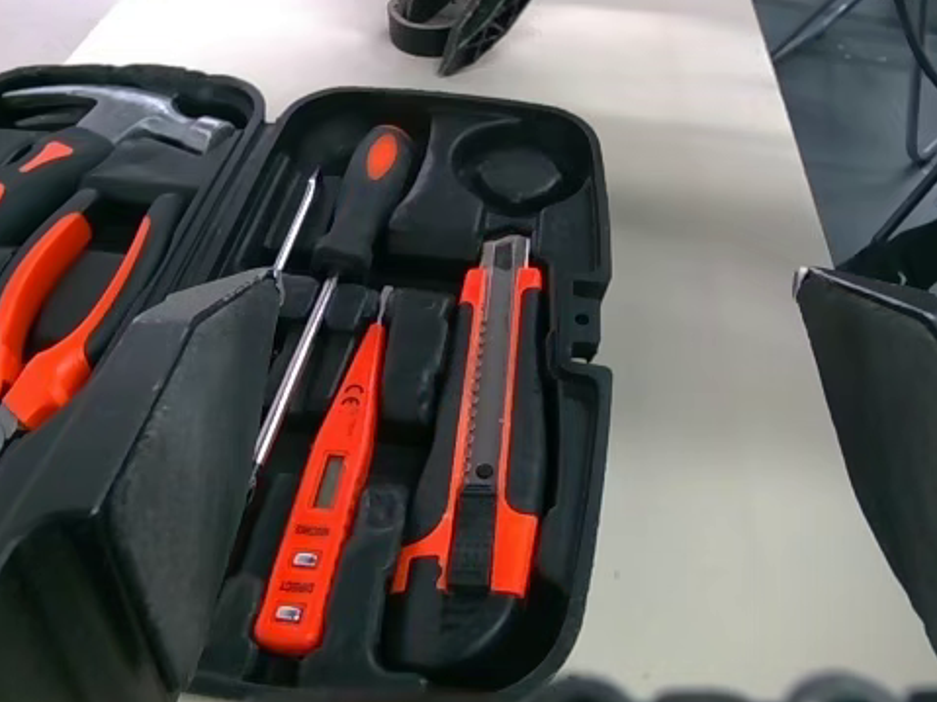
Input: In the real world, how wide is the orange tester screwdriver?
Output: 1.8 centimetres
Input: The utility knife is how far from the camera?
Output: 23.6 centimetres
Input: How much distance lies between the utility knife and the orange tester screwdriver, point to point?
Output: 5.4 centimetres
